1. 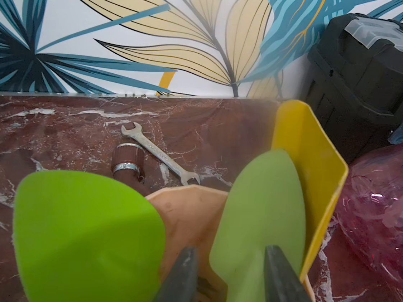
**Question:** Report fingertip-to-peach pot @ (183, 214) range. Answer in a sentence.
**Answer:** The gap is 97 millimeters.

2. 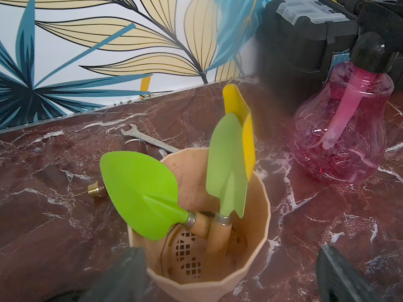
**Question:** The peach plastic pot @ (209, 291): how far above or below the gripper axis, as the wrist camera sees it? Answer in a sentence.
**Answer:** Shift 120 millimeters down to line up.

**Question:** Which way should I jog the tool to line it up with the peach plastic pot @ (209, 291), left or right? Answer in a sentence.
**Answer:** The answer is left.

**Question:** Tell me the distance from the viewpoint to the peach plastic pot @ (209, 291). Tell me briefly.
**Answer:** Depth: 198 millimeters.

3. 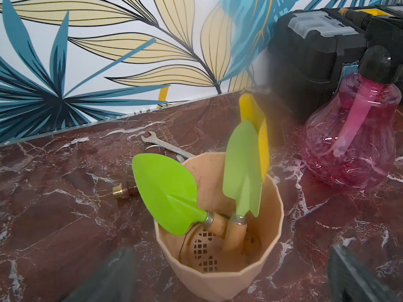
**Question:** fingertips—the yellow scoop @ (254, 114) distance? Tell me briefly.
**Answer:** 166 millimeters in a straight line.

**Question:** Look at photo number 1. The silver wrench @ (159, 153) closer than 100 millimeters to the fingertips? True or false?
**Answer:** false

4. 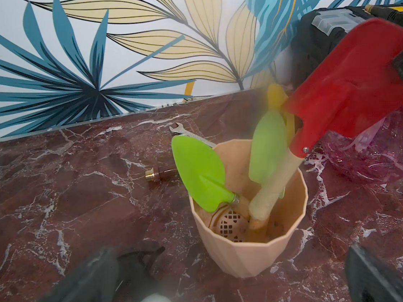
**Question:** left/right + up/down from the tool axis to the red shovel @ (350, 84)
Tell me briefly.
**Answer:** 84 millimeters to the right and 33 millimeters up.

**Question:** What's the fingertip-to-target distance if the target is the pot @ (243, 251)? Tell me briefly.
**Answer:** 154 millimeters, roughly.

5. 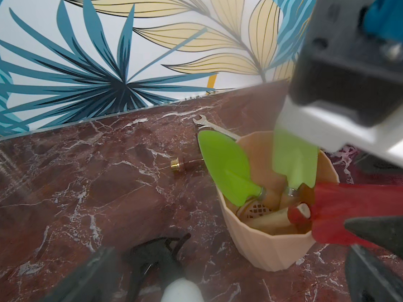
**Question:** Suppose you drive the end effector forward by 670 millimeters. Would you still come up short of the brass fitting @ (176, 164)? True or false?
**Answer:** false

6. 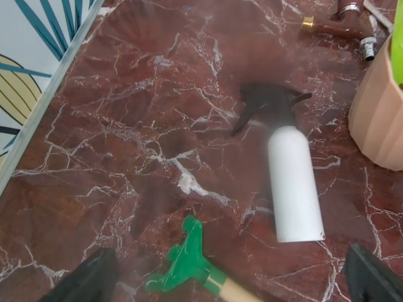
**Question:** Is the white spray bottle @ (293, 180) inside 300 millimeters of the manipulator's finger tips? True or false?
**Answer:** true

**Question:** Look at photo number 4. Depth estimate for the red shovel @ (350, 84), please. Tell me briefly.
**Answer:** Depth: 167 millimeters.

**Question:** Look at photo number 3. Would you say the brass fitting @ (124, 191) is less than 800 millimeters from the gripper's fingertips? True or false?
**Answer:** true

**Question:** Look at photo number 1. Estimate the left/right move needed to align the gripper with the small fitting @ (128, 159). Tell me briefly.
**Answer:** 122 millimeters to the left, approximately.

